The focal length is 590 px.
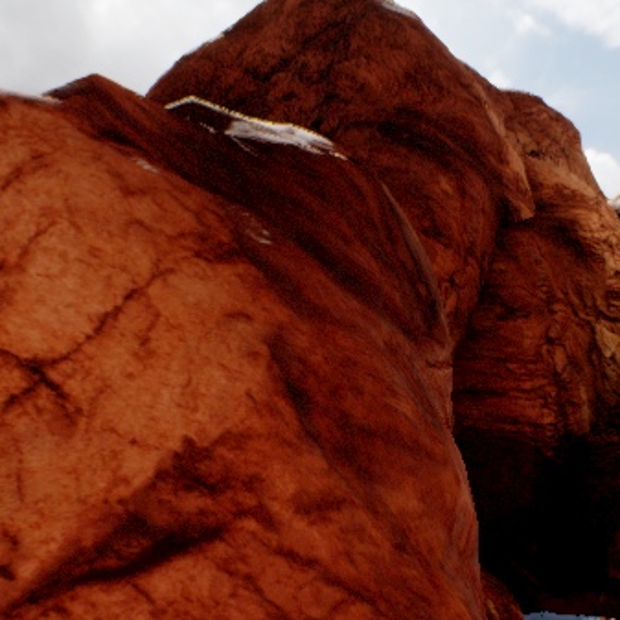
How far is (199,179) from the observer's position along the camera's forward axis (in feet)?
36.9

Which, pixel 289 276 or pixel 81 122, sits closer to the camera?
pixel 289 276

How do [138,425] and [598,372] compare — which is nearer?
[138,425]

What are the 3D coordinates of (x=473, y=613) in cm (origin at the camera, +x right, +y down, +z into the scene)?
(249, 465, 817)

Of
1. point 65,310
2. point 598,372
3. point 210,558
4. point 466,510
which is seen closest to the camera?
point 210,558

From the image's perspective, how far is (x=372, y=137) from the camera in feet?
72.3

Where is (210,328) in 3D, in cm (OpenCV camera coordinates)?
(-127, 29, 815)

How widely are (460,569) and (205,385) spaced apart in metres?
5.16

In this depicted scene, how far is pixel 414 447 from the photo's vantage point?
348 inches

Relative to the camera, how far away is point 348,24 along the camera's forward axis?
28.1m

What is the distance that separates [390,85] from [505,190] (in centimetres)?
606

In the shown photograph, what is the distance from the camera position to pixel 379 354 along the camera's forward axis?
9.64 metres

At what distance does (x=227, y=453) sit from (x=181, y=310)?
2.08 m

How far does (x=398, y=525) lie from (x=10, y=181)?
684cm

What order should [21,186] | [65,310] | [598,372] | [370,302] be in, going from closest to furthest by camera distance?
[65,310] < [21,186] < [370,302] < [598,372]

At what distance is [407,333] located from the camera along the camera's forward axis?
483 inches

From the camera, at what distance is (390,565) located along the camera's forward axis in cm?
762

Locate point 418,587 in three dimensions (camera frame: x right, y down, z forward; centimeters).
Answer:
(146, 379, 743)

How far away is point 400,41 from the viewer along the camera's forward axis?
88.0 feet

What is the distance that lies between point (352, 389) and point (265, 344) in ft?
4.81

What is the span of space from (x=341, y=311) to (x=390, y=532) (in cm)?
365

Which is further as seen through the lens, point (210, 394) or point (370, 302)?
point (370, 302)

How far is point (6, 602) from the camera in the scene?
565cm
